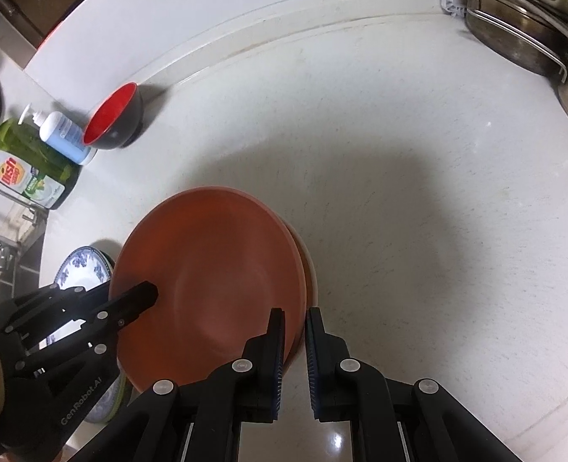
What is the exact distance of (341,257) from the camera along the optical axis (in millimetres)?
184

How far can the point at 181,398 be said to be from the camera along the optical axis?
0.061 m

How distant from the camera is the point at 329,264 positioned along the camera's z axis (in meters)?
0.185

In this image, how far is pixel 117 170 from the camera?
31.9cm

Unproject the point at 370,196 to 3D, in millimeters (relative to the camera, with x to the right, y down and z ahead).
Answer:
(68, -28, 194)

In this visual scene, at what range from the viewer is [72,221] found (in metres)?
0.325

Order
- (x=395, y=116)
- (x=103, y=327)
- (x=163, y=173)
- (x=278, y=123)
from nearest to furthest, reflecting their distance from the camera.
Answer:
1. (x=103, y=327)
2. (x=395, y=116)
3. (x=278, y=123)
4. (x=163, y=173)

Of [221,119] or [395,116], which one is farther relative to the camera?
[221,119]

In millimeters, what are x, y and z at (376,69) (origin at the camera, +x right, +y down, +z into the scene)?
(105, -192, 246)

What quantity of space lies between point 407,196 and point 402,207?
1.1 cm

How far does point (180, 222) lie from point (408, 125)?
209 mm

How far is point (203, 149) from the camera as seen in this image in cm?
26.8

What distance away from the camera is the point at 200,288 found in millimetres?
154

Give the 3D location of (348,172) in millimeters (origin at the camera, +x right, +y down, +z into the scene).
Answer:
(53, -49, 207)

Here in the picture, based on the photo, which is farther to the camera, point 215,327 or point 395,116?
point 395,116

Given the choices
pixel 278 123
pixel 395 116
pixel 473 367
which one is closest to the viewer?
pixel 473 367

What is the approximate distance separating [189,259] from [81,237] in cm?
28.3

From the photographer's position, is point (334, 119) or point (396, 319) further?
point (334, 119)

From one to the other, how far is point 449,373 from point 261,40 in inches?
18.24

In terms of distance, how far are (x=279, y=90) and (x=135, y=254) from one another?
0.237 meters

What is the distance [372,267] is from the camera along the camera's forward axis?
17.5cm

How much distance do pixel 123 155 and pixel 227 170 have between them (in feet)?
0.702

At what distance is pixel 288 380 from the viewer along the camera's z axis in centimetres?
16.1
